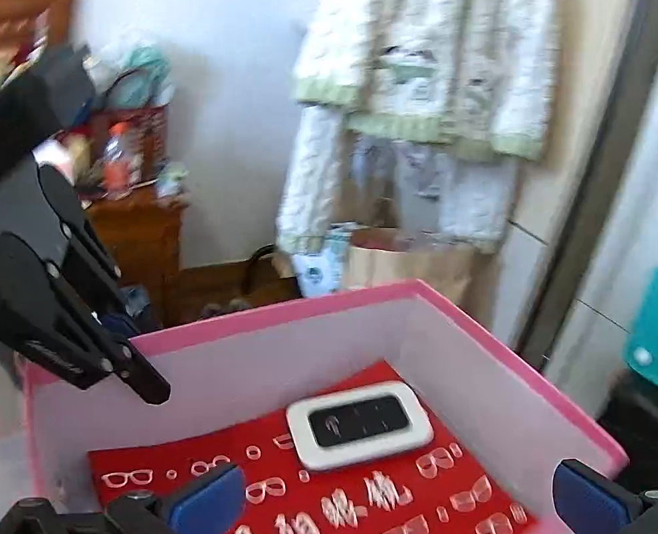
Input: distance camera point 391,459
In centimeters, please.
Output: About 33.0 centimeters
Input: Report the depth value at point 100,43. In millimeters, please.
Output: About 1180 millimeters
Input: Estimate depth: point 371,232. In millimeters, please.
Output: About 1324 millimeters
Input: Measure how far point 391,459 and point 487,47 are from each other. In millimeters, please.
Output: About 929 millimeters
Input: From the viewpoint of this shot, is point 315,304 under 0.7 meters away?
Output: Yes
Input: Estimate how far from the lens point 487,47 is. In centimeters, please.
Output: About 96.0 centimeters
